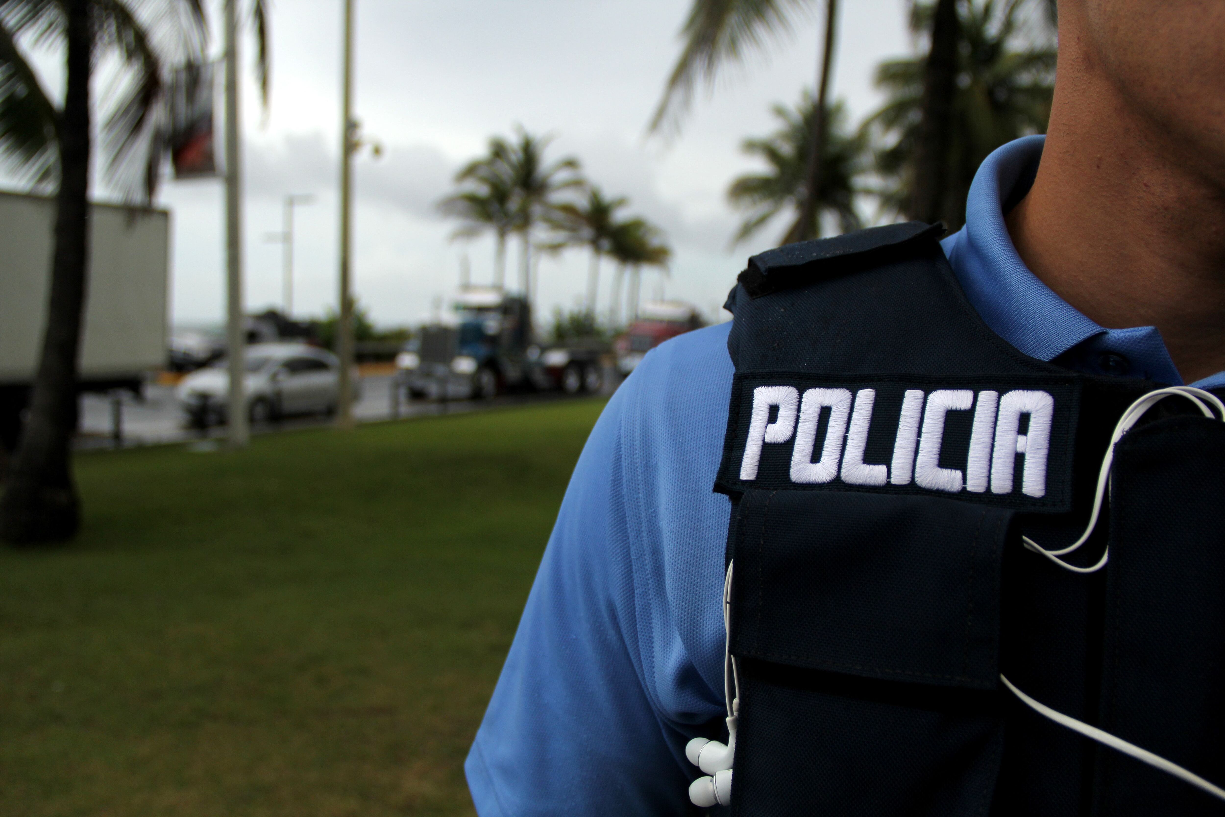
[request] length the white embroidered policia patch please
Answer in inches. Return JSON.
[reply] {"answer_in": 5.0}
[request] Distance of the vest shoulder strap from the lens, in inches? Return JSON.
[reply] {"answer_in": 21.0}
[request] what depth is the white embroidered policia patch at
Answer in inches. Return JSON.
[reply] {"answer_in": 19.1}
